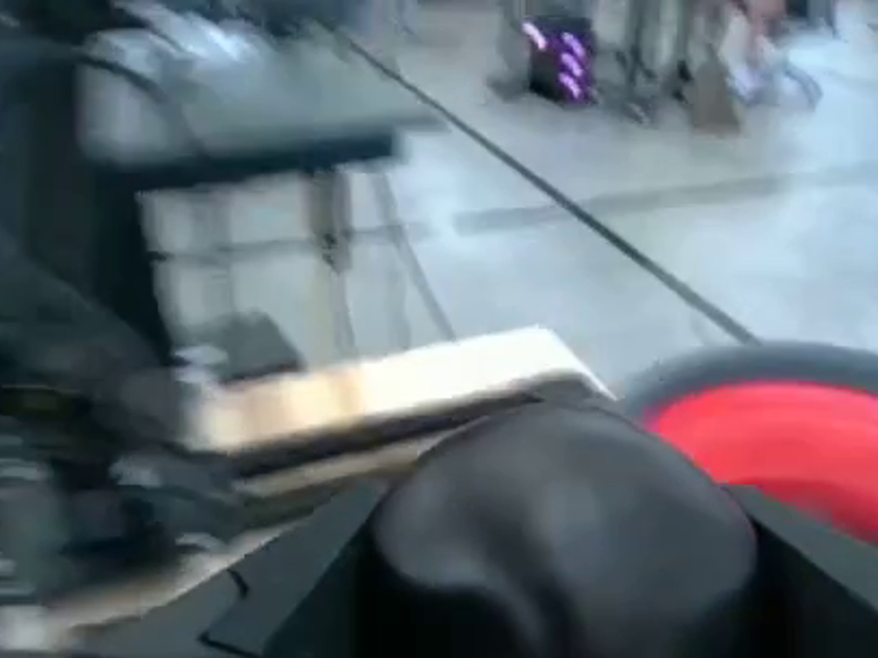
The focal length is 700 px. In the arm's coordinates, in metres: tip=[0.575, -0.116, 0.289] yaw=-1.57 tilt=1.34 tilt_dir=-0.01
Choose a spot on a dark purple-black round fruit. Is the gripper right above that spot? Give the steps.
Dark purple-black round fruit: pixel (563, 576)
Where the gripper would land: (554, 513)
Offset right in the image ≈ -0.002 m
Offset up in the image ≈ -0.026 m
Image right, in the arm's axes = (cos(yaw), sin(yaw)) = (cos(-1.57), sin(-1.57)) = (0.001, -1.000)
Image up, in the arm's axes = (-sin(yaw), cos(yaw)) = (1.000, 0.001)
Move = offset right × image right + offset up × image up = -0.002 × (0.001, -1.000) + (-0.026) × (1.000, 0.001) = (-0.026, 0.002) m
Target = tip + move = (0.575, -0.116) + (-0.026, 0.002) = (0.549, -0.114) m
Length of the move = √((-0.026)² + 0.002²) = 0.026 m
Lined up (within 0.02 m)? 0.026 ≥ 0.02, so no
